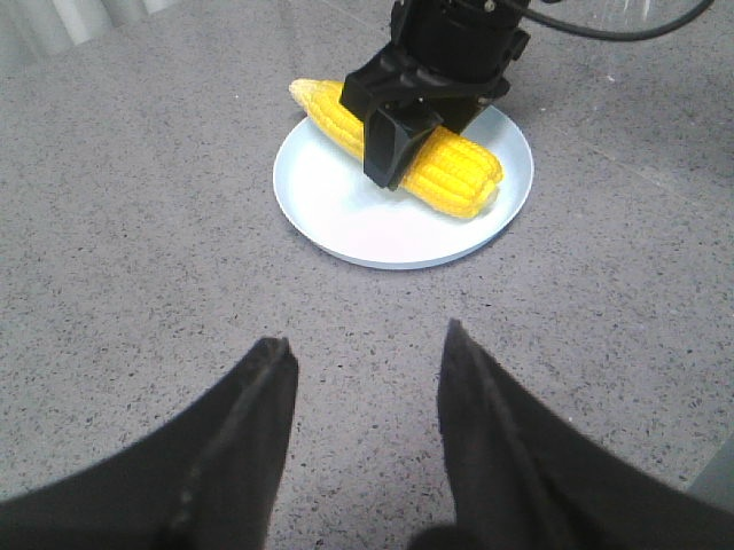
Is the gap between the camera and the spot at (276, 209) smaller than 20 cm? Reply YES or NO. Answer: NO
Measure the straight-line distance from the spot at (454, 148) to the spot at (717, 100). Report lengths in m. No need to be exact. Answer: Roughly 0.24 m in a straight line.
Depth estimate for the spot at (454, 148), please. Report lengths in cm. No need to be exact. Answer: Maybe 36 cm.
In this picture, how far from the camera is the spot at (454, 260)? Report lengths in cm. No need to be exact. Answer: The spot at (454, 260) sits about 37 cm away.
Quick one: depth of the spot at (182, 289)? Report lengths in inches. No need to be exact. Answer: 15 in.
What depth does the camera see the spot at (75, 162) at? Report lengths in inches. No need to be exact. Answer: The camera is 18 in from the spot at (75, 162).
